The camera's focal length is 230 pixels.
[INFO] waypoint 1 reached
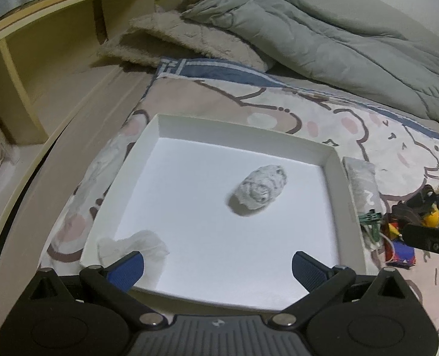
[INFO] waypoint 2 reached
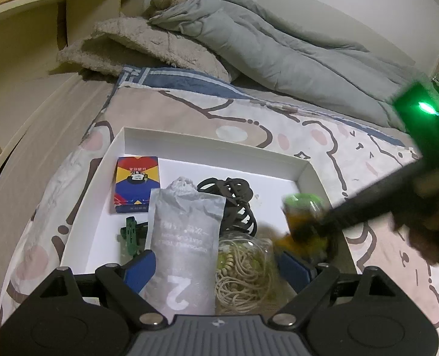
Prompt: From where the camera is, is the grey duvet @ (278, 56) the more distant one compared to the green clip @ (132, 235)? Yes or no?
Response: yes

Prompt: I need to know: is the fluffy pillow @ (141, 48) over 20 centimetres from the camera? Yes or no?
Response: yes

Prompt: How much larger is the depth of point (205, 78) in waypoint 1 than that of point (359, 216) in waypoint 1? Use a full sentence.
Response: Point (205, 78) in waypoint 1 is farther from the camera than point (359, 216) in waypoint 1 by 24.8 centimetres.

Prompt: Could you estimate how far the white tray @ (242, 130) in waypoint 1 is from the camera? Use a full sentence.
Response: From the lens, the white tray @ (242, 130) in waypoint 1 is about 36.8 centimetres away.

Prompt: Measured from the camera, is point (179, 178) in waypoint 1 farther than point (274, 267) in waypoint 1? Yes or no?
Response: yes

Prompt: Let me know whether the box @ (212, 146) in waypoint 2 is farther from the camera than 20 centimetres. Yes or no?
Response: yes

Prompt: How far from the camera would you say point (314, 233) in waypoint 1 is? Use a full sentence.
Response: Judging by eye, point (314, 233) in waypoint 1 is 29.3 centimetres from the camera.

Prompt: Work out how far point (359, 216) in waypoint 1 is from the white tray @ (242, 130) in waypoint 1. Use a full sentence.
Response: Point (359, 216) in waypoint 1 and the white tray @ (242, 130) in waypoint 1 are 23.1 centimetres apart.

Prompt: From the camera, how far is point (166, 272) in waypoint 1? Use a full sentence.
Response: The scene depth at point (166, 272) in waypoint 1 is 23.9 centimetres.

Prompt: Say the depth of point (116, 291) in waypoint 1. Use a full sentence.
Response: The range from the camera to point (116, 291) in waypoint 1 is 7.1 centimetres.

